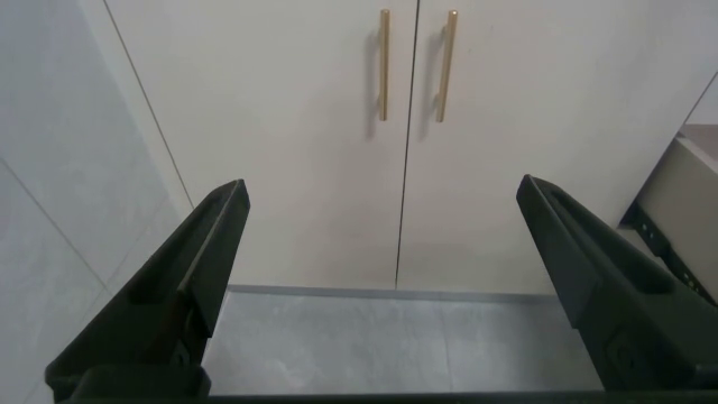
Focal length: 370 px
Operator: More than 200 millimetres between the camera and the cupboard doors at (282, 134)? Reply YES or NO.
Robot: YES
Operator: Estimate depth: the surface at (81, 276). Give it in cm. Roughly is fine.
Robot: 47
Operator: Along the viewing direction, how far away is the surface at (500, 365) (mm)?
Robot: 803
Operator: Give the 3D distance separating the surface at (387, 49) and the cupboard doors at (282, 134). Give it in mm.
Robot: 211
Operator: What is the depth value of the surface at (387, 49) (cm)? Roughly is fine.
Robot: 44
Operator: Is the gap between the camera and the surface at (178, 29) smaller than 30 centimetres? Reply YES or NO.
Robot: NO
